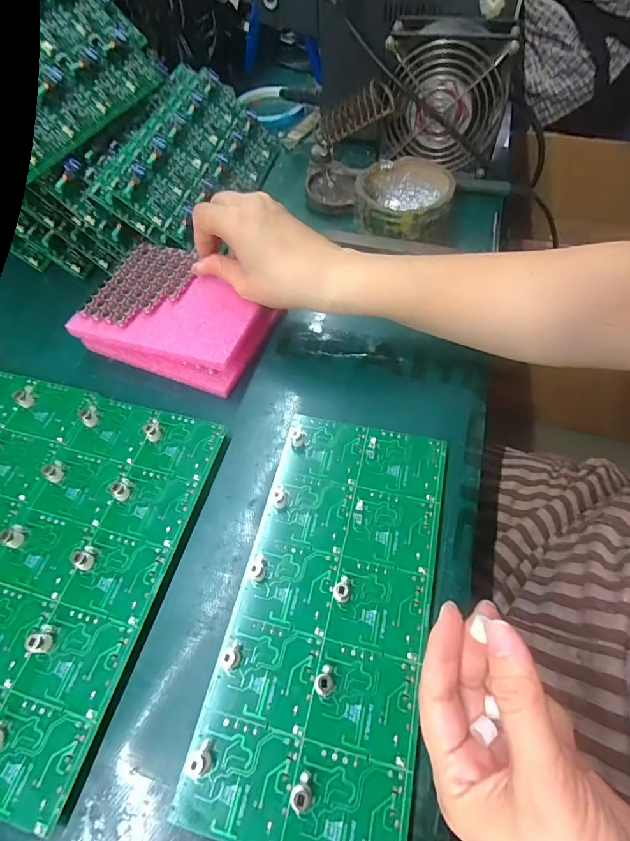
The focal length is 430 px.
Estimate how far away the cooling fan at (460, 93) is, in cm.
42.7
